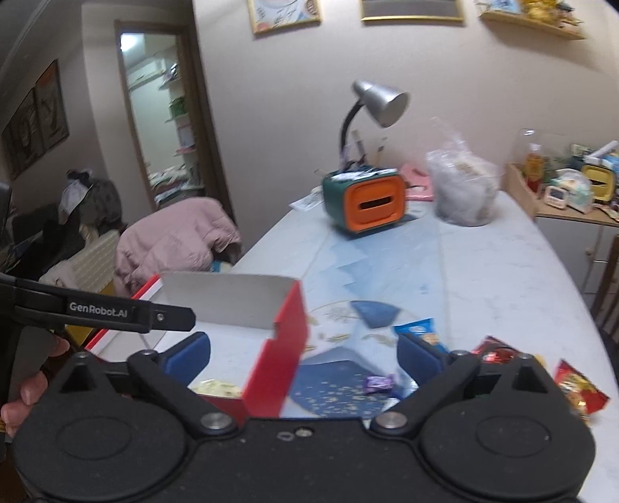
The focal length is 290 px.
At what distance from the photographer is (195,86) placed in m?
2.37

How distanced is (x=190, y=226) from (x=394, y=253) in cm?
83.1

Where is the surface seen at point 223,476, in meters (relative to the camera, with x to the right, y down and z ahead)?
(-0.015, 0.038, 0.039)

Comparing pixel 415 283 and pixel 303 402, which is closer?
pixel 303 402

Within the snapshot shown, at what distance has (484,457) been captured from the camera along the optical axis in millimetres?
38

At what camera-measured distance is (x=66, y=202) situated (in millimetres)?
1535

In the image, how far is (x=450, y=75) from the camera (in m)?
0.86

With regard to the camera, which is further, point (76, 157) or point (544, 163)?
point (76, 157)

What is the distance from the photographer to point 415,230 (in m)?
0.74

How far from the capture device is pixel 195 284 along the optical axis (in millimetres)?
483

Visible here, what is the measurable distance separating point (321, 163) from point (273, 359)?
1011mm

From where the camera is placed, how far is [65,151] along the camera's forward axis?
5.488ft

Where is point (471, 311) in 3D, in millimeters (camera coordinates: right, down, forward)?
(278, 100, 448)

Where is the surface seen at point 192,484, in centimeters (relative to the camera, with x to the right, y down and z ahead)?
(-2.0, 3.9, 3.6)

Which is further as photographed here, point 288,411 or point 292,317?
point 292,317

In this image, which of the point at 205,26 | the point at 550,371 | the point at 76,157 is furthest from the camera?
the point at 76,157

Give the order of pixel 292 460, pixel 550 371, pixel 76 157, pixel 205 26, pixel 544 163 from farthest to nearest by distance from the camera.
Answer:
pixel 76 157
pixel 205 26
pixel 544 163
pixel 550 371
pixel 292 460

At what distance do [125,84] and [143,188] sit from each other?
0.85 m

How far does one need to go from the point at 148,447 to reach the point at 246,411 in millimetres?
250

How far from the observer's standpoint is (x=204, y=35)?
3.409 feet

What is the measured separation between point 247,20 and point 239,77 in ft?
0.89

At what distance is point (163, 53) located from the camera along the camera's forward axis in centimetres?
234.9

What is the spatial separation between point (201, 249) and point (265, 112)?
63.2 centimetres
